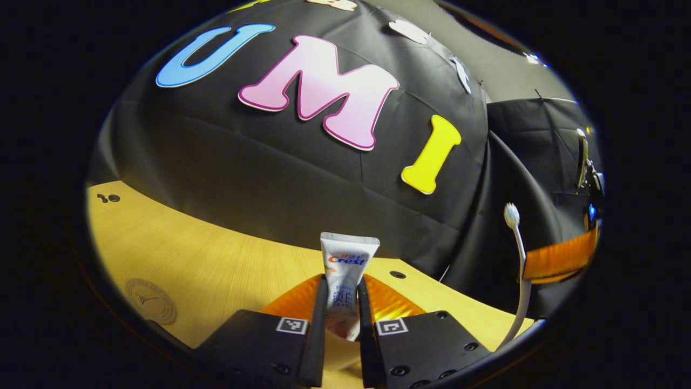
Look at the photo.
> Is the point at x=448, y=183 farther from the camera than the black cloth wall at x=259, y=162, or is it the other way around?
the point at x=448, y=183
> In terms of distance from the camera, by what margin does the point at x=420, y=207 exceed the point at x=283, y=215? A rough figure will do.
~165 mm
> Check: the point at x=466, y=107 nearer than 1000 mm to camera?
yes
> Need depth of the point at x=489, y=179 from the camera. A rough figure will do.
~640 mm
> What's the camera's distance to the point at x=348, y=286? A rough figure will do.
~115 mm
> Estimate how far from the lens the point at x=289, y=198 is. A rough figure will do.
~392 mm
